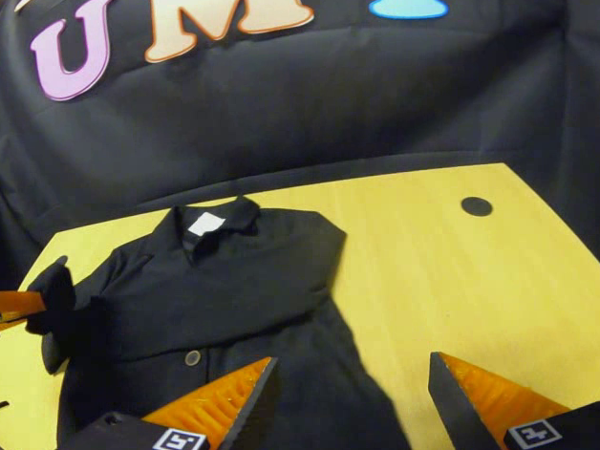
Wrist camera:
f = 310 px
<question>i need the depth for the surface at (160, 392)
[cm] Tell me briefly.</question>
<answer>Around 26 centimeters.</answer>
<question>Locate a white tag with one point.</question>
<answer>(206, 224)</answer>
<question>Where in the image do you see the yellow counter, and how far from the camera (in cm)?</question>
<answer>(523, 284), 30 centimeters</answer>
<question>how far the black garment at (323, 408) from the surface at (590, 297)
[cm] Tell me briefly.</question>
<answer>That's roughly 35 centimeters.</answer>
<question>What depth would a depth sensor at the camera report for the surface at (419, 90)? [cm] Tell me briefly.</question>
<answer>61 centimeters.</answer>
